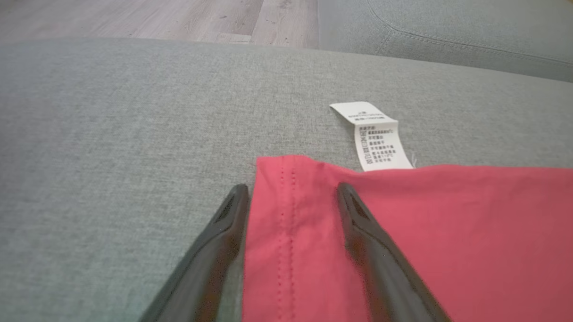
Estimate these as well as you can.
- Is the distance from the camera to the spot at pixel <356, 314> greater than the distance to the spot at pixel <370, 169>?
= Nope
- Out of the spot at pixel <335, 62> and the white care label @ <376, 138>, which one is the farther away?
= spot at pixel <335, 62>
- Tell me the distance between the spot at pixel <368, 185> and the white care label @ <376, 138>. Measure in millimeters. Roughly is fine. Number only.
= 30
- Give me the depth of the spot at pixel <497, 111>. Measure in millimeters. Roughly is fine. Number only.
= 154
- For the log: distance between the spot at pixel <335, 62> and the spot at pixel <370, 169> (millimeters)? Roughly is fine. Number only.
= 107
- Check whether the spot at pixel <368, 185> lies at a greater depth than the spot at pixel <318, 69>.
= Nope
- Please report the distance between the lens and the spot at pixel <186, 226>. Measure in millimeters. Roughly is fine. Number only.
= 92
